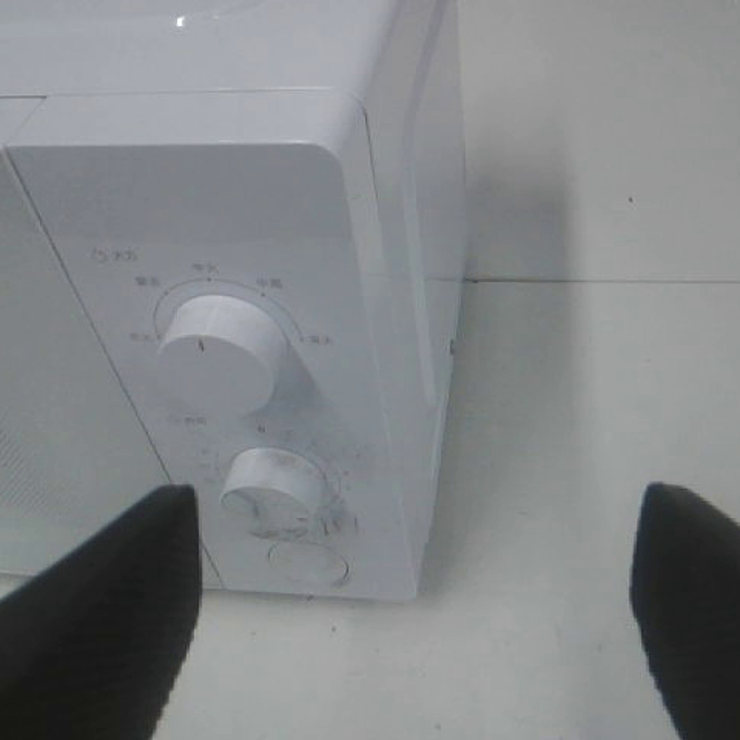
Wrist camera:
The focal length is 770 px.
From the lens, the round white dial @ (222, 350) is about 23.0 cm away.
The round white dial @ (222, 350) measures 3.5 cm across.
